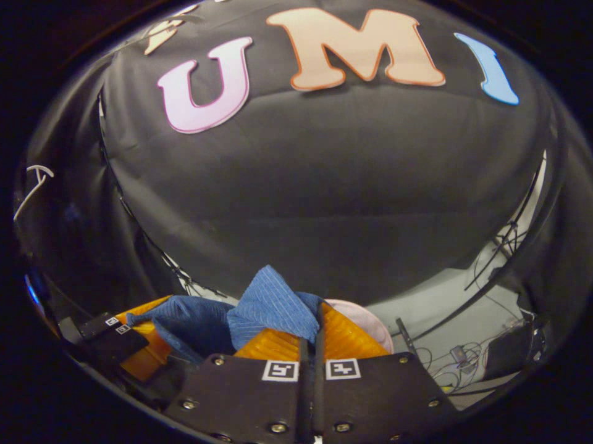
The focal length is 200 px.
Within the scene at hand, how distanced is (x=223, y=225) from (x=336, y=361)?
0.553m

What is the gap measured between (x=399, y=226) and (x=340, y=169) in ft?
0.788

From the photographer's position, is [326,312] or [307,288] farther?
[307,288]

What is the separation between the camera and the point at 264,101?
13.99 inches

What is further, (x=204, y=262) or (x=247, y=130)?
(x=204, y=262)

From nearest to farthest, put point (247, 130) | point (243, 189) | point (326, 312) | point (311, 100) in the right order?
point (326, 312) < point (311, 100) < point (247, 130) < point (243, 189)

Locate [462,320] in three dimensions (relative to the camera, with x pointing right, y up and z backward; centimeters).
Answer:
(83.2, -56.8, -60.5)

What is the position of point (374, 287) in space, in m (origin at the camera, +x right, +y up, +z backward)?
(0.312, -0.298, -0.712)

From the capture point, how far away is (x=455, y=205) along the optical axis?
0.396 meters

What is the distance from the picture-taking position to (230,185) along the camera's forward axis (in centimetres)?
48.0

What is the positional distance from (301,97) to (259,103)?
0.094 meters

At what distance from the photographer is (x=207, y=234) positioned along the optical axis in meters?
0.596

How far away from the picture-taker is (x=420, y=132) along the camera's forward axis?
0.325 meters

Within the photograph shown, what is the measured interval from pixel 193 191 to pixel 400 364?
597 millimetres

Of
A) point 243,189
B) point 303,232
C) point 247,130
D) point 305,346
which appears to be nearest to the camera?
point 305,346

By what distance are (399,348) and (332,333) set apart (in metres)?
1.014

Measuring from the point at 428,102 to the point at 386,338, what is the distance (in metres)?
0.643

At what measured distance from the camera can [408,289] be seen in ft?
2.465

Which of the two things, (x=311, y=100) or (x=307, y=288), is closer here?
(x=311, y=100)

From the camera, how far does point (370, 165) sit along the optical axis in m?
0.402

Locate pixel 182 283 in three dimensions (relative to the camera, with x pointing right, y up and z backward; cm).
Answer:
(-57.1, -34.0, -81.7)

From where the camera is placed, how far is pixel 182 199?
1.740 ft

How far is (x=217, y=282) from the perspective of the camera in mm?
792
